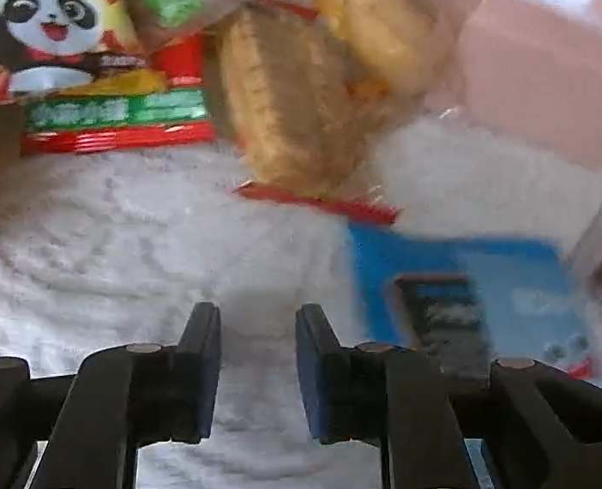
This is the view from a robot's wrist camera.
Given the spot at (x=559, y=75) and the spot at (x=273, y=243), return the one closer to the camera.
That would be the spot at (x=273, y=243).

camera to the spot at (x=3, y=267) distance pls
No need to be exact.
168 mm or so.

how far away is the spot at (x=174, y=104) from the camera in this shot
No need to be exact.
It's about 206 mm away.

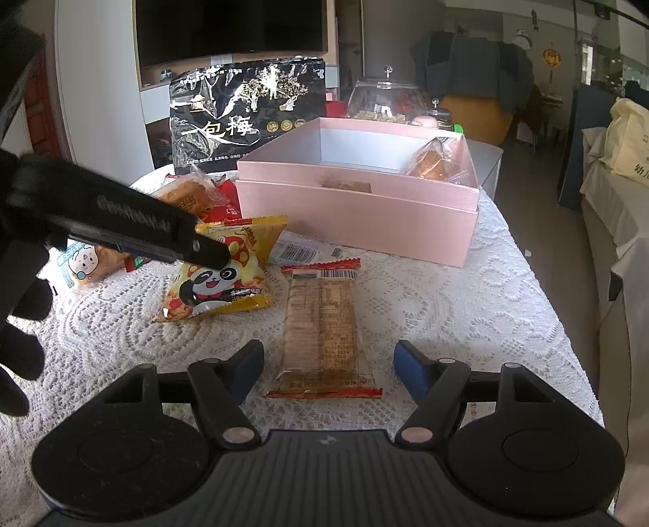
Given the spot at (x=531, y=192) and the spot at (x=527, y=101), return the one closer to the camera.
That would be the spot at (x=527, y=101).

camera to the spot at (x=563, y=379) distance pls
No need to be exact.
137 mm or so.

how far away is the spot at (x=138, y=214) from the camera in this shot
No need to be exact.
It's about 98 mm away.

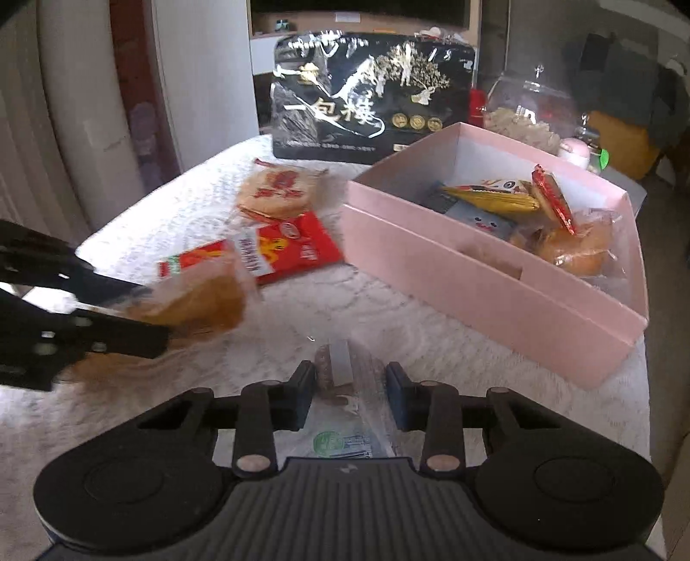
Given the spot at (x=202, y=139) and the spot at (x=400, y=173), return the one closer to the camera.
That would be the spot at (x=400, y=173).

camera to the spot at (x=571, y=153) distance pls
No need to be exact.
460 mm or so.

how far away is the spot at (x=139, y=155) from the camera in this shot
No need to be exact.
It's about 1265 mm away.

